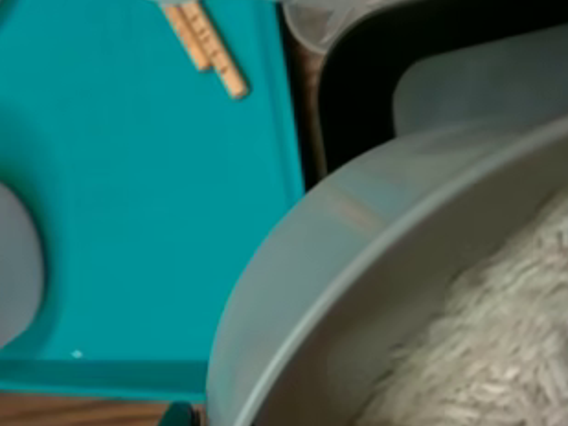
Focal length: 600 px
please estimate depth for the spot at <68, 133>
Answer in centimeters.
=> 29.9 centimeters, roughly.
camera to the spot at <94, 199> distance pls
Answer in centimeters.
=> Looks like 29.6 centimeters.
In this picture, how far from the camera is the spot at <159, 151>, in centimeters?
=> I'd estimate 27.2 centimeters.
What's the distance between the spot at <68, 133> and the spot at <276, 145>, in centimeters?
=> Around 12.3 centimeters.
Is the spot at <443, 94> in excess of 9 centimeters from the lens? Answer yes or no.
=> yes
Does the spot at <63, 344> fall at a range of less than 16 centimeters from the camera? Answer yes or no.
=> no
